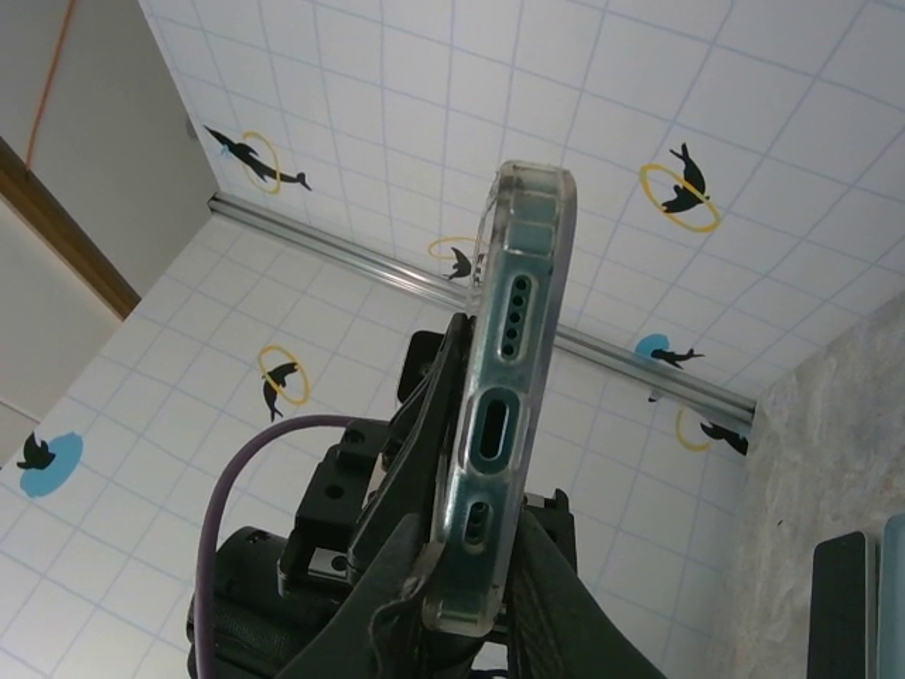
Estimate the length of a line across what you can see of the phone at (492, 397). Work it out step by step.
Physical size ≈ 1.1 cm
Endpoints: (464, 392), (539, 406)
Size in the image = √((539 − 464)² + (406 − 392)²) = 76 px
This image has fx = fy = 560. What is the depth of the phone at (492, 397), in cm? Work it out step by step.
Distance from the camera = focal length × physical size ÷ size in the image = 560 × 1.1 ÷ 76 = 8.1 cm
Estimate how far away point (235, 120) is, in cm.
79.4
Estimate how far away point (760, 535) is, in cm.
63.0
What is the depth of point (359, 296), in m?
0.918
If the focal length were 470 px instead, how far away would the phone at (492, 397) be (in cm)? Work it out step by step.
Distance from the camera = focal length × physical size ÷ size in the image = 470 × 1.1 ÷ 76 = 6.8 cm
